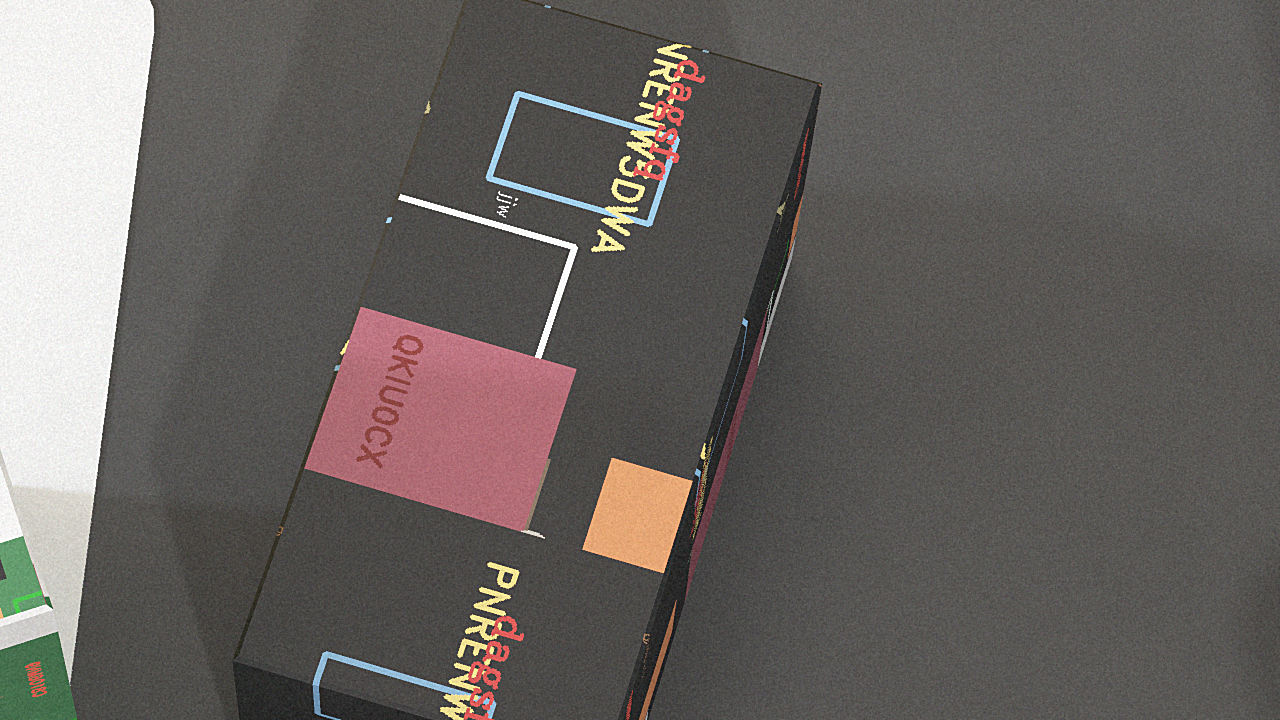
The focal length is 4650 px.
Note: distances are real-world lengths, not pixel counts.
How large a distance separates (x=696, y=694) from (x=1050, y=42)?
0.147m

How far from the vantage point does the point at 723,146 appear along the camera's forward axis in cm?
78.4

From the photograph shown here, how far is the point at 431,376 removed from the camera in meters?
0.765

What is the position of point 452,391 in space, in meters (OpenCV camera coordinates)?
(-0.031, 0.005, 0.764)

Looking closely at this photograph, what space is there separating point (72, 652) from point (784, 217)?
149mm

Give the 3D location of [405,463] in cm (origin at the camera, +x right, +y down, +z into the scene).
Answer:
(-3.8, 1.7, 75.9)

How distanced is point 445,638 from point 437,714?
13 millimetres

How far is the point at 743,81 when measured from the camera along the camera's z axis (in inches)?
31.05

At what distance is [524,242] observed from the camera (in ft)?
2.544

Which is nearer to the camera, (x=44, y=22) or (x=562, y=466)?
(x=562, y=466)

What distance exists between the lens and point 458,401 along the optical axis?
30.06 inches

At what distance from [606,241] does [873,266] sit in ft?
0.312

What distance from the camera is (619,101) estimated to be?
78.6cm

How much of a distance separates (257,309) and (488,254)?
0.287ft

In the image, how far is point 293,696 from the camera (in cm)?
75.3

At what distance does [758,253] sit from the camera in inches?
30.56

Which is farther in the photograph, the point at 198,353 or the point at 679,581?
the point at 198,353

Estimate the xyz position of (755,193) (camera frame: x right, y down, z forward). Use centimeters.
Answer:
(1.9, -2.8, 78.1)

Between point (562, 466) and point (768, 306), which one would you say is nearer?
point (562, 466)

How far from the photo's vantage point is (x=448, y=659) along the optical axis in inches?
29.37

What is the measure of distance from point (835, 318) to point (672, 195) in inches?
3.22
